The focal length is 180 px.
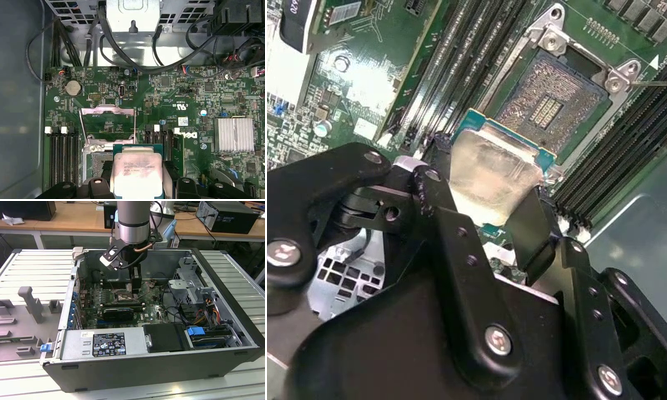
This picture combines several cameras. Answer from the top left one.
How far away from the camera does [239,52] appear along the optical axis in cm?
22.6

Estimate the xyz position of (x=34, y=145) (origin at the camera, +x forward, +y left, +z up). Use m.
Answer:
(0.210, 0.121, -0.056)

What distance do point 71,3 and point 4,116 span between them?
0.142 meters

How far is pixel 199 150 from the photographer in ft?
0.752

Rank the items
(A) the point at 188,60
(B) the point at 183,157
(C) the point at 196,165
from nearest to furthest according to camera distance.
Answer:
(B) the point at 183,157 < (C) the point at 196,165 < (A) the point at 188,60

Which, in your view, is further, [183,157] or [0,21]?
[183,157]

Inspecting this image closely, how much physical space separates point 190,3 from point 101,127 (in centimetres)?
18.5

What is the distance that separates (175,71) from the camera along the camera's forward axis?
0.777 ft

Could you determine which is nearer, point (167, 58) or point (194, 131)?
point (194, 131)

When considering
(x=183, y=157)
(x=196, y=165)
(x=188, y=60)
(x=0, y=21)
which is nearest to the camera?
(x=0, y=21)

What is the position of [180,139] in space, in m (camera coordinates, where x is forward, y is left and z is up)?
(0.201, -0.055, -0.046)

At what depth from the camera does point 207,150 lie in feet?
0.753

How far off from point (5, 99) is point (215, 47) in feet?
0.810

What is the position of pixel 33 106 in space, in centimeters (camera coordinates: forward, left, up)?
(20.9, 12.1, -0.8)

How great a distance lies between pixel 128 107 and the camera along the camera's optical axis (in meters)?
0.232

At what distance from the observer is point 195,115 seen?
0.233 m

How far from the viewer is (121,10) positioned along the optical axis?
0.515 ft

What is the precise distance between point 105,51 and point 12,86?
0.128 m

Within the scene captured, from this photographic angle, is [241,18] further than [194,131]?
No

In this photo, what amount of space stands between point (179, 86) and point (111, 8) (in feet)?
0.429

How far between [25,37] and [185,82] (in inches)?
7.94

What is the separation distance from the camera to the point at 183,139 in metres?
0.196

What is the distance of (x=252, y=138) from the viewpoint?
0.220 m
